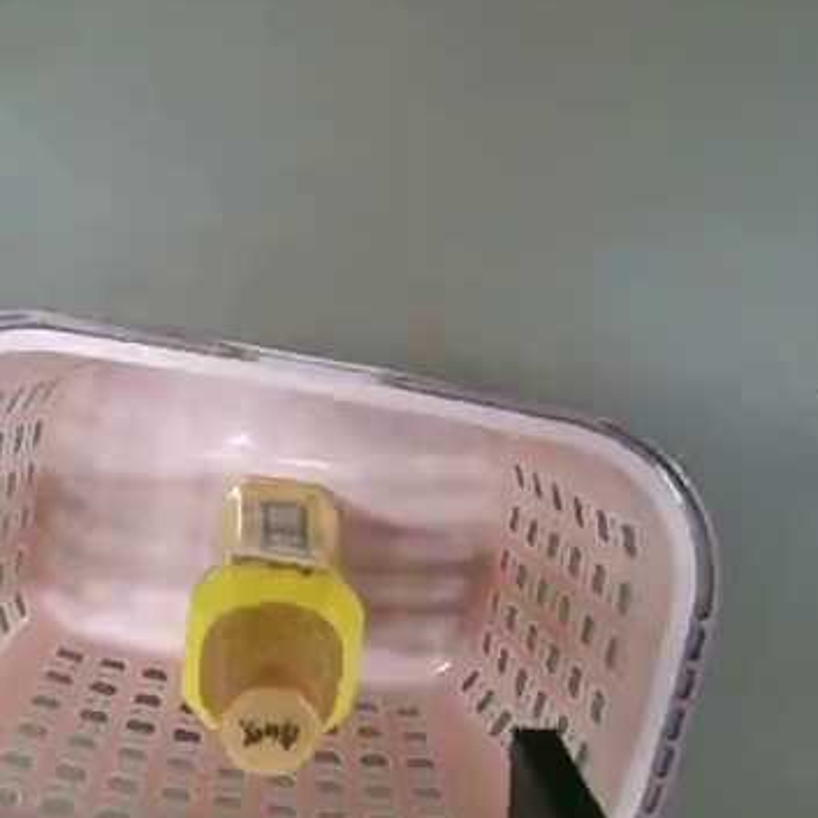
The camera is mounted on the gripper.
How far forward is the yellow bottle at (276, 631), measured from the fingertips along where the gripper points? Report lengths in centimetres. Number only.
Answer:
12.9
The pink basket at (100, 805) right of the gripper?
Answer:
No
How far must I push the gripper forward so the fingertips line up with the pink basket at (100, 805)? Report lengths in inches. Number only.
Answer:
7.3
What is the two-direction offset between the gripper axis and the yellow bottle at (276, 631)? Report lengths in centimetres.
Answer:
left by 0.2 and down by 2.4
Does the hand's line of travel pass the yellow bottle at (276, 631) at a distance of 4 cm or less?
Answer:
Yes
